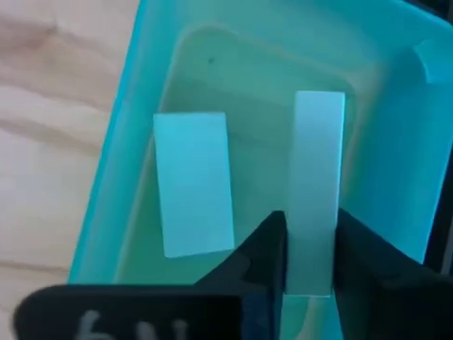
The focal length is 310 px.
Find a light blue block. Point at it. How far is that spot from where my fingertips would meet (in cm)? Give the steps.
Where the fingertips would meet: pixel (301, 224), depth ≈ 10.9 cm
Light blue block: pixel (315, 161), depth ≈ 8.9 cm
Forward = object depth − fingertip depth = 8.9 − 10.9 = -2.0 cm
Right of the fingertips ≈ 0.2 cm
Down from the fingertips ≈ -2.2 cm
Distance = √(forward² + right² + down²) = √((-2.0)² + 0.2² + (-2.2)²) = 3.0 cm
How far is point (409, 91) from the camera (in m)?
0.175
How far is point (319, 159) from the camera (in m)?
0.089
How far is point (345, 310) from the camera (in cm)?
8.1
